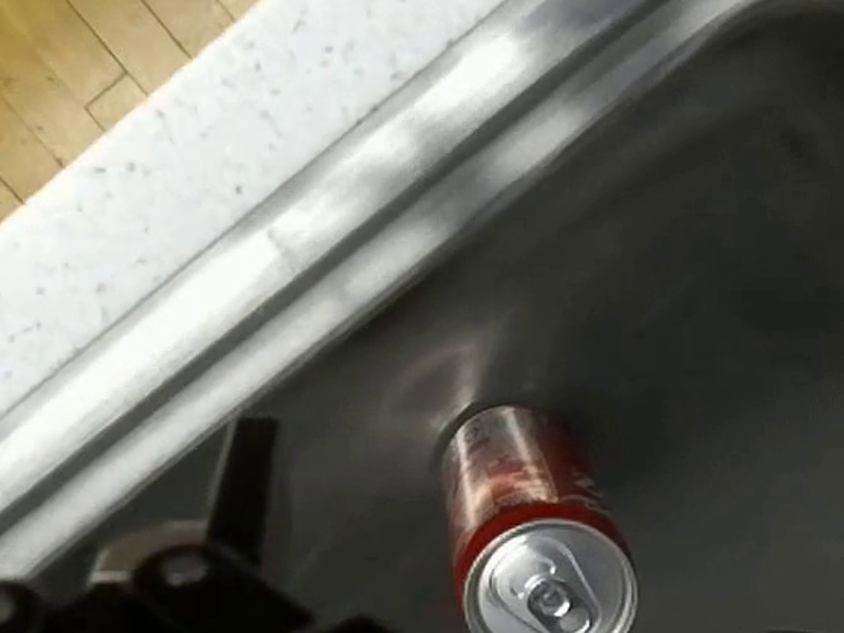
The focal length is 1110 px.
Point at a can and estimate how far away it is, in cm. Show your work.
Pixel: (544, 571)
Edges: (453, 572), (603, 510)
Span in the image = √((603 − 453)² + (572 − 510)²) = 162 px
Real span ≈ 5.2 cm
Depth = focal length × real span ÷ span in the image = 1110 × 5.2 ÷ 162 = 35.6 cm
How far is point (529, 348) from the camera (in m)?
0.433
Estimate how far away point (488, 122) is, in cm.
28.4
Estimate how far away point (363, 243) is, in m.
0.295
